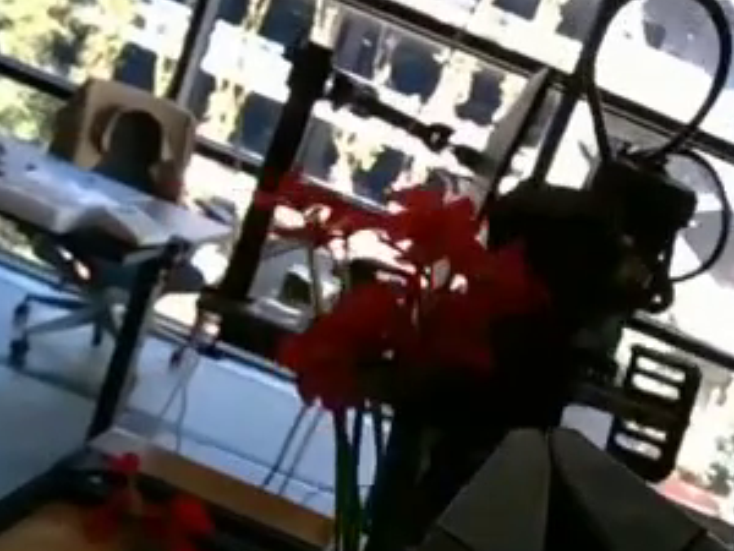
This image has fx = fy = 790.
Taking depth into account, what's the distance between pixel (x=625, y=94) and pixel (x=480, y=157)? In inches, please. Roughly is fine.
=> 89 inches.
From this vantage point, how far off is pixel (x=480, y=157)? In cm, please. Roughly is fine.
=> 127 centimetres.
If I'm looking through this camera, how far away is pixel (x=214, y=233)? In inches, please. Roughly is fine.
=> 105 inches.
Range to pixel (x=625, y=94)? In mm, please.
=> 3253 millimetres.
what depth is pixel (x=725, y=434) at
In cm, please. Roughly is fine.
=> 334 centimetres.
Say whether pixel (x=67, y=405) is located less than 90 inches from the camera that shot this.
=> No.
